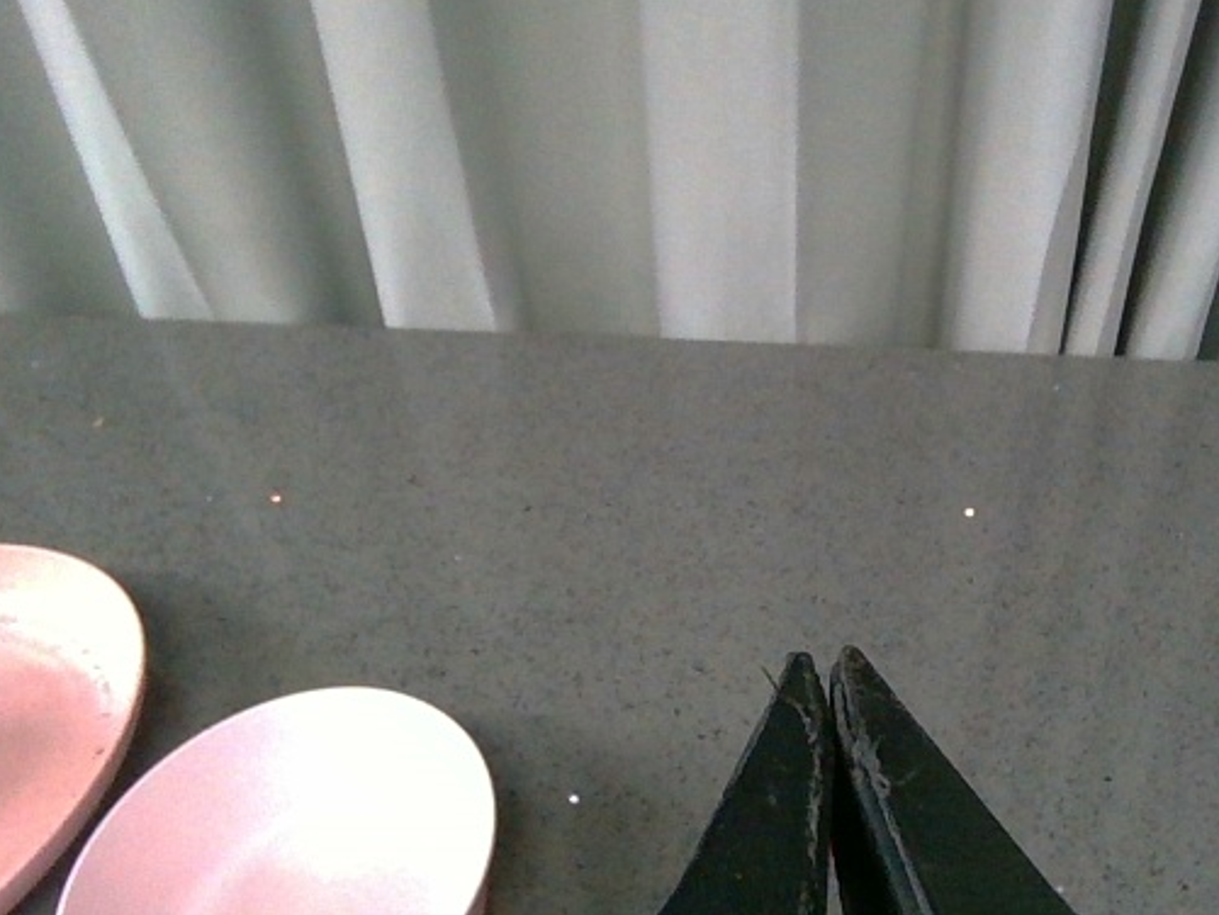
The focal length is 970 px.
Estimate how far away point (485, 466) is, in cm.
51.1
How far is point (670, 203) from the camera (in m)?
0.582
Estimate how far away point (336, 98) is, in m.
0.555
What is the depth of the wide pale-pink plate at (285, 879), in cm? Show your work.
Physical span ≈ 12.2 cm
Opposite edges: (79, 859), (490, 859)
Span in pixels = 490 - 79 = 411 px
Depth = focal length · physical span / span in pixels = 970 · 12.2 / 411 = 28.8 cm
